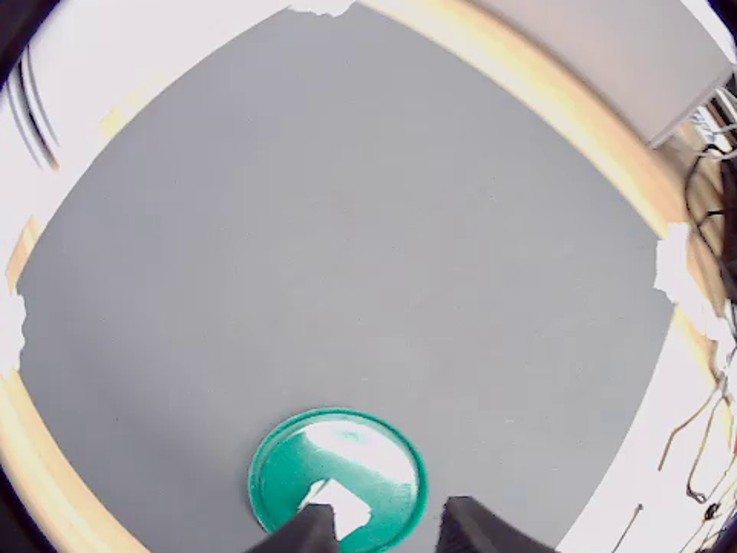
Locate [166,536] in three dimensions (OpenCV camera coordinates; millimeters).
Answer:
(-115, 144, 155)

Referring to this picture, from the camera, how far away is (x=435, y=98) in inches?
10.14

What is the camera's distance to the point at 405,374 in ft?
0.675

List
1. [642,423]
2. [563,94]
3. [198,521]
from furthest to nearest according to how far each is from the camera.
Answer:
[563,94]
[642,423]
[198,521]

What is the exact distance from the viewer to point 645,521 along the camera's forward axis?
0.622 ft

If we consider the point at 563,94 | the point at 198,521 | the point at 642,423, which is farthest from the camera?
the point at 563,94

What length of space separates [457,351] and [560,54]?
281 millimetres

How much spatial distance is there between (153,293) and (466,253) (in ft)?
0.550

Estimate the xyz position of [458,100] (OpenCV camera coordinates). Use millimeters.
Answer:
(58, -116, 260)

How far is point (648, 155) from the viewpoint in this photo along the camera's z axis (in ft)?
0.951

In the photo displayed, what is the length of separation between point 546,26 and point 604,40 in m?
0.060

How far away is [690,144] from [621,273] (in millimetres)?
270

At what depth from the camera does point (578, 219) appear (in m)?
0.249

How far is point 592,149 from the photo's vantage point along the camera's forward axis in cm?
27.2

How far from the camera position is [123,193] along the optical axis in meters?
0.209

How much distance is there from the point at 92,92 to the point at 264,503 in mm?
272

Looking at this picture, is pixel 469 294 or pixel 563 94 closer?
pixel 469 294

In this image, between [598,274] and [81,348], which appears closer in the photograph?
[81,348]

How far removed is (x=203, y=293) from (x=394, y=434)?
0.115 meters

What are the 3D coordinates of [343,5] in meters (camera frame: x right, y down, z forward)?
(-0.023, -0.220, 0.278)

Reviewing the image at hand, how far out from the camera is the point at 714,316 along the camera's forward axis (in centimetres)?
25.6

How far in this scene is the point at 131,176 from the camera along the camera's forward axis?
0.212m
